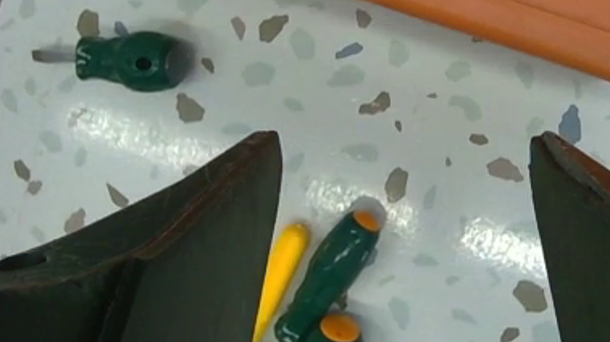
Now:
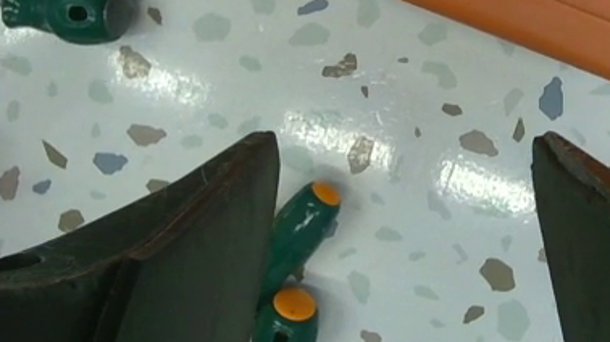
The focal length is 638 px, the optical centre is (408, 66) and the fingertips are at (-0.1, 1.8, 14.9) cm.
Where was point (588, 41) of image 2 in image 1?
[588, 48]
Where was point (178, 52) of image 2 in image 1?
[229, 97]
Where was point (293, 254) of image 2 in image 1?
[337, 280]
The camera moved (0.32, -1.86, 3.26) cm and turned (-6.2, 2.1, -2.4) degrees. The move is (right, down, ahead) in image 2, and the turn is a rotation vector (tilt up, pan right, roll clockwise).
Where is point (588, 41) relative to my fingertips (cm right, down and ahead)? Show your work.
Same point in image 1: (588, 48)
Lens distortion: small
Without the rotation = (588, 48) rotated by (6.2, -2.1, 2.4) degrees = (566, -14)
Shift in y = -14 - 41 = -55 px
Pixels from centre = -14 - 66 = -80 px
Depth = (focal length × move down - pixels from centre × move ahead) / shift = (638 × (-1.86) - (-80) × 3.26) / (-55) = (-1186.68 - (-260.8)) / (-55) = -925.88 / (-55) = 16.8 cm
Right of the camera = (x - centre x) × depth / focal length = (588 - 408) × 16.8 / 638 = 4.7 cm
Down from the camera = (y - centre y) × depth / focal length = (41 - 66) × 16.8 / 638 = -0.7 cm
Offset = (right, down, depth) - fingertips = (4.7, -0.7, 16.8) - (-0.1, 1.8, 14.9) = (4.8, -2.5, 1.9) cm
Between the fingers? no
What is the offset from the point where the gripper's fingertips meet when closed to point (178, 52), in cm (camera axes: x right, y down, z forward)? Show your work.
Same point in image 1: (229, 97)
Lens distortion: small
Without the rotation = (229, 97) rotated by (6.2, -2.1, 2.4) degrees = (204, 20)
Shift in y = 20 - 52 = -32 px
Pixels from centre = 20 - 66 = -46 px
Depth = (focal length × move down - pixels from centre × move ahead) / shift = (638 × (-1.86) - (-46) × 3.26) / (-32) = (-1186.68 - (-149.96)) / (-32) = -1036.72 / (-32) = 32.4 cm
Right of the camera = (x - centre x) × depth / focal length = (178 - 408) × 32.4 / 638 = -11.7 cm
Down from the camera = (y - centre y) × depth / focal length = (52 - 66) × 32.4 / 638 = -0.7 cm
Offset = (right, down, depth) - fingertips = (-11.7, -0.7, 32.4) - (-0.1, 1.8, 14.9) = (-11.6, -2.5, 17.5) cm
Between the fingers? no
